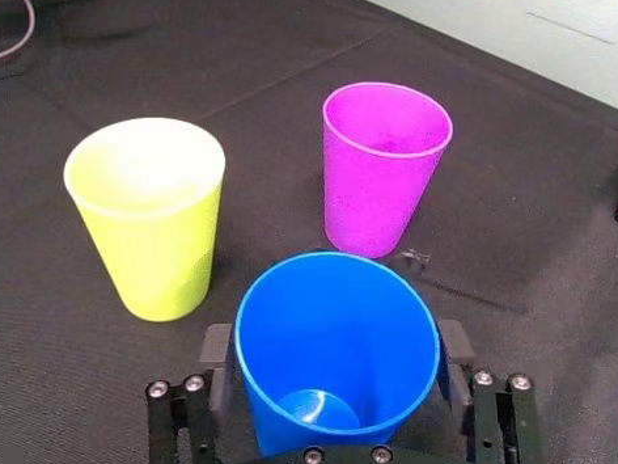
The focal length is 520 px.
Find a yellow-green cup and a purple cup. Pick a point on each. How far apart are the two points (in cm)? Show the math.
Yellow-green cup: at (148, 220), depth ≈ 18.9 cm
Purple cup: at (384, 168), depth ≈ 23.6 cm
Gap in the image plane ≈ 9.6 cm
Depth gap = 23.6 − 18.9 = 4.7 cm
Distance = √(gap in the image plane² + depth gap²) = √(9.6² + 4.7²) = 10.7 cm
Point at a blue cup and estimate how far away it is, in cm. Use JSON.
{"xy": [335, 312], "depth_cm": 18.8}
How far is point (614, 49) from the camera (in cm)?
65.0
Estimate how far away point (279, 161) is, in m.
0.350
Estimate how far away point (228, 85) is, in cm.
41.8
